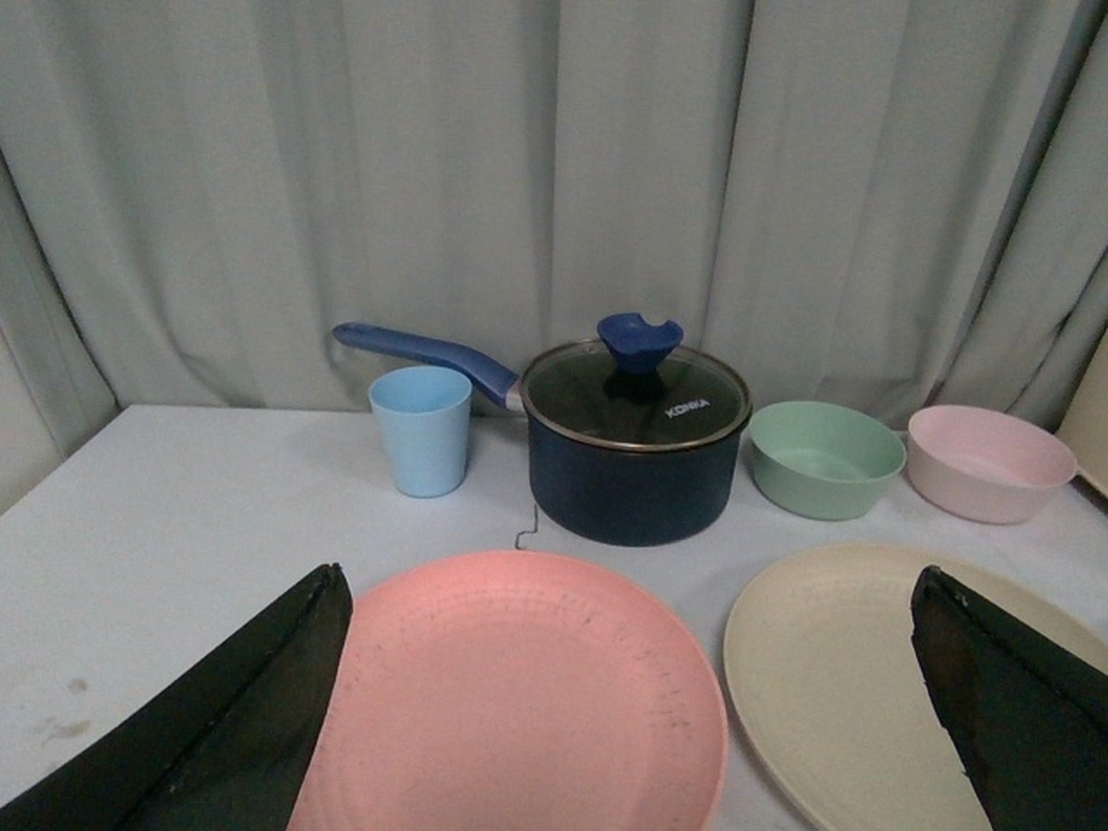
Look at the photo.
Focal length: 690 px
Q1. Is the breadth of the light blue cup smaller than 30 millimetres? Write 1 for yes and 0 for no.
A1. 0

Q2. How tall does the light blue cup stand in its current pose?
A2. 85 millimetres

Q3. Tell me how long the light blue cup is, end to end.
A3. 101 millimetres

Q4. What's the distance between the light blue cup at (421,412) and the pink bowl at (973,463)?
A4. 478 millimetres

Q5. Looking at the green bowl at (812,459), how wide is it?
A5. 114 millimetres

